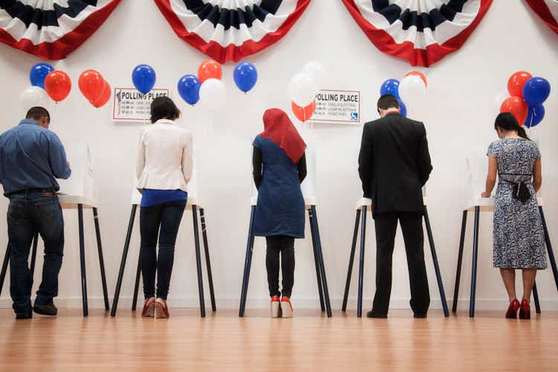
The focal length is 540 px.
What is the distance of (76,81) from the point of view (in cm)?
436

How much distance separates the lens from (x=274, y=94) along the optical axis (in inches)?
174

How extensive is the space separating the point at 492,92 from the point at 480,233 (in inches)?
45.8

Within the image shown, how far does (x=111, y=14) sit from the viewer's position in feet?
14.5

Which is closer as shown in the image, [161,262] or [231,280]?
[161,262]

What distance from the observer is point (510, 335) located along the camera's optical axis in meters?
2.10

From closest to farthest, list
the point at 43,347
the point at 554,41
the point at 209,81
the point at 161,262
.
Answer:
1. the point at 43,347
2. the point at 161,262
3. the point at 209,81
4. the point at 554,41

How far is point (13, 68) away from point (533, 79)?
3.99 meters

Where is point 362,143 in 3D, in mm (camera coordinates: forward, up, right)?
(3246, 252, 502)

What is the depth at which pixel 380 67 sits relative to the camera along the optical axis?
4465mm

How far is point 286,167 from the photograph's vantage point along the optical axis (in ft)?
10.8

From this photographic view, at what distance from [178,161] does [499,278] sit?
273 cm

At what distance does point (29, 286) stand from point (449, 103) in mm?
3386

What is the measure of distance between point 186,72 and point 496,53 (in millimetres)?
2569

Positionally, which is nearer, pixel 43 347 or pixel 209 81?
pixel 43 347

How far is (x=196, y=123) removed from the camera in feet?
14.3

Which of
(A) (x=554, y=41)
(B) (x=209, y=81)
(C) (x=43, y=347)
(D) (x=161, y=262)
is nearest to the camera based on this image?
(C) (x=43, y=347)

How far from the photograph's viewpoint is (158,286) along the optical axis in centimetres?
307

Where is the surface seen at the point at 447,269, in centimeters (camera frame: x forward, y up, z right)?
(429, -66, 134)

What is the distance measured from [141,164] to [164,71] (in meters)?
1.45

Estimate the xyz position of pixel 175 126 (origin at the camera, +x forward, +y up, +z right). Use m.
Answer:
(3.22, 0.35, -0.61)

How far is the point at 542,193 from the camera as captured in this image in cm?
438

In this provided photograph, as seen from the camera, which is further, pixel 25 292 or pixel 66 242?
pixel 66 242
